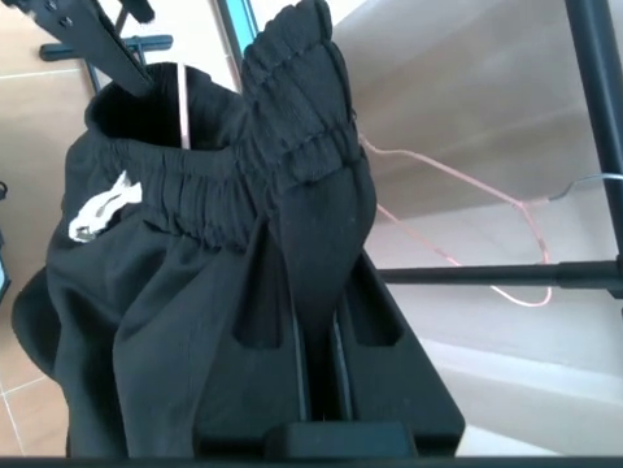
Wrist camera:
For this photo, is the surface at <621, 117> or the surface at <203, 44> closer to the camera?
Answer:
The surface at <621, 117>
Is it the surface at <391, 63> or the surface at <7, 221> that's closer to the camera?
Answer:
The surface at <391, 63>
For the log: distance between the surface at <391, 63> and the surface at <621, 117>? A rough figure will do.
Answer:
478 millimetres
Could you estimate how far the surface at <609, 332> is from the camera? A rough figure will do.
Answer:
576 millimetres
